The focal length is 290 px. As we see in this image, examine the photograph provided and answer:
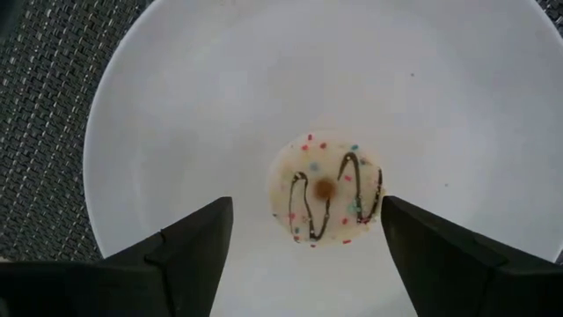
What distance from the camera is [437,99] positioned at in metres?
0.108

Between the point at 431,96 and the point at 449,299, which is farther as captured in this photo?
the point at 431,96

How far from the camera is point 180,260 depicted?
2.61 inches

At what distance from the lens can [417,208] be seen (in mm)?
93

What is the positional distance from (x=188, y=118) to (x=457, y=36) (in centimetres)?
10.3

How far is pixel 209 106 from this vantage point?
0.374 ft

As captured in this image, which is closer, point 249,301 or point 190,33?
point 190,33

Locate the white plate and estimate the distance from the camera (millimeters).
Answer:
(176, 105), 112 millimeters

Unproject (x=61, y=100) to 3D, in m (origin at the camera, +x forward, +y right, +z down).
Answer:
(0.117, -0.092, -0.025)

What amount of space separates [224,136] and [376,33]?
0.230ft

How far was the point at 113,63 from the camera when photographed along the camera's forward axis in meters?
0.093

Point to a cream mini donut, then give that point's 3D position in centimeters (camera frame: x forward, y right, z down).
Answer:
(325,187), at (10.7, 1.6, 0.9)

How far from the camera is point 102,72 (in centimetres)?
11.2

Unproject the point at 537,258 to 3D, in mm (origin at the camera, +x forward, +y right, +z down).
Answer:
(61, 55, 21)

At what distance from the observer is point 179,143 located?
0.119 metres

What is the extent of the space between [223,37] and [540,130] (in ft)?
0.398

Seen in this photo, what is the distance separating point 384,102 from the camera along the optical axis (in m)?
0.111

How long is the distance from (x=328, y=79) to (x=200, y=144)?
5.9 centimetres

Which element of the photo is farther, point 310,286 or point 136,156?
point 310,286
